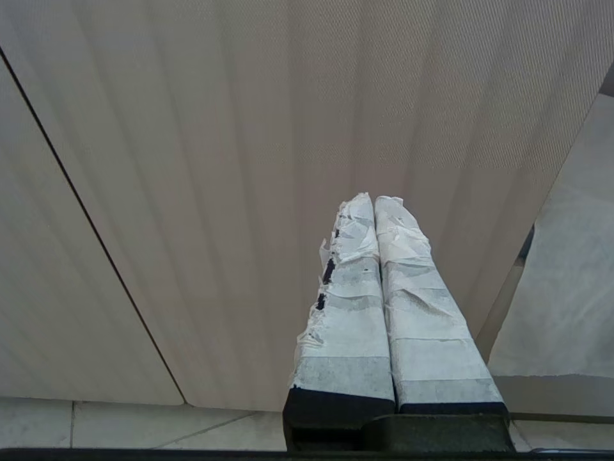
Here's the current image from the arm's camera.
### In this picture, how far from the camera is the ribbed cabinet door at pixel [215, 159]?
33.7 centimetres.

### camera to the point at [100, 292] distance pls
Roughly 47.8 centimetres.

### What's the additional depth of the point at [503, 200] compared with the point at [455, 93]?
It's 6.1 centimetres farther away.

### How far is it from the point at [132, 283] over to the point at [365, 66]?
33.6 centimetres or so.

